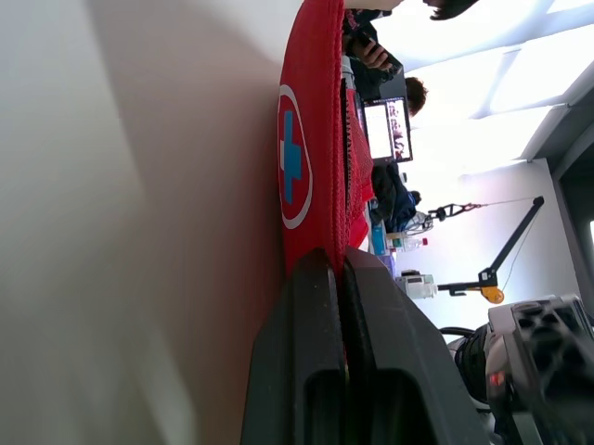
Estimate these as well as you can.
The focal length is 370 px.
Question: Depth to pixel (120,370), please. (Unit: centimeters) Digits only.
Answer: 7.6

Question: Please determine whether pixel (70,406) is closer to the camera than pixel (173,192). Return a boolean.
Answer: true

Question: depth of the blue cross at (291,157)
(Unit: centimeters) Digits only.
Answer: 12.6

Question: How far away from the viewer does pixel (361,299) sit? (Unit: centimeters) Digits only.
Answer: 6.8

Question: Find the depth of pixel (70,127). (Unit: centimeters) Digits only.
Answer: 7.4

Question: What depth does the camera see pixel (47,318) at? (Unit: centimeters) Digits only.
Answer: 6.4

